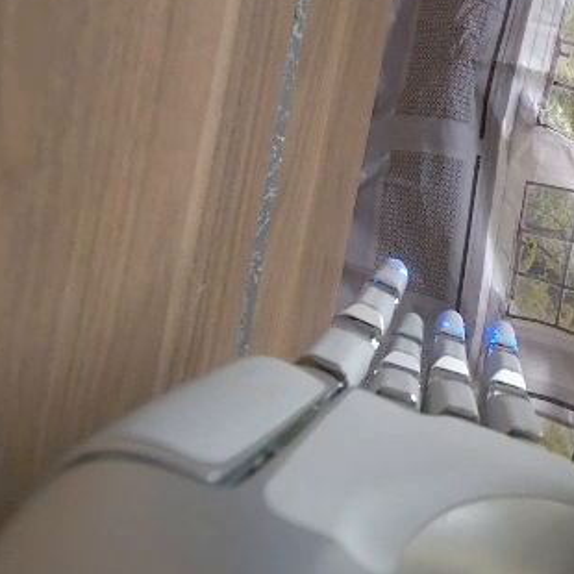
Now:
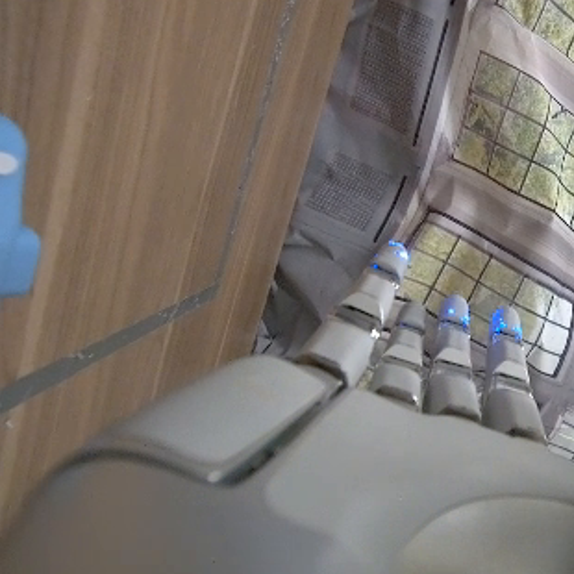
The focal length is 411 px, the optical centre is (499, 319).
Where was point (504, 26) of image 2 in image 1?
[553, 147]
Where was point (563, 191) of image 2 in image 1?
out of view
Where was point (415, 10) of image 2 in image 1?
[438, 154]
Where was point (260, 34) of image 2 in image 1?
[217, 264]
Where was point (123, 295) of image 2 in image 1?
out of view
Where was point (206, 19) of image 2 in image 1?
[51, 312]
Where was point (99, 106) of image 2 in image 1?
out of view
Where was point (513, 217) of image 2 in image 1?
out of view
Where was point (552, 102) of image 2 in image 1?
out of view
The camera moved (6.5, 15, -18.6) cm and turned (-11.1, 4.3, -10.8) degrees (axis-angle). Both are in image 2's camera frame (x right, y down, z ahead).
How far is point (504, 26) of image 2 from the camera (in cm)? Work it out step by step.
In image 1: (553, 147)
Lens distortion: small, but non-square pixels can throw off triangulation
Depth ≈ 65.0 cm
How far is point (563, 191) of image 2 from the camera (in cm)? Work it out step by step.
In image 1: out of view, so can't triangulate
Depth ≈ 74.3 cm
